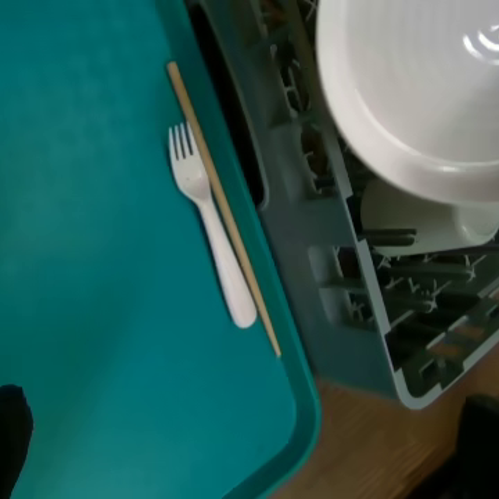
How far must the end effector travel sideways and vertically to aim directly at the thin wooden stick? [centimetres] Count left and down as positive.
5.2, -4.9
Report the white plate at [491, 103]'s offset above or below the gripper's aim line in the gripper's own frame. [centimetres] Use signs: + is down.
-3.9
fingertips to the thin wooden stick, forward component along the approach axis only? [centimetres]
27.0
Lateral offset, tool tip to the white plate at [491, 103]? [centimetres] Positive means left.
-12.9
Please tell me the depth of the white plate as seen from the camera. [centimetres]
23.3
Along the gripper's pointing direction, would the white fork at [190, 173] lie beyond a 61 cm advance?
No
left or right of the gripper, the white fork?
left
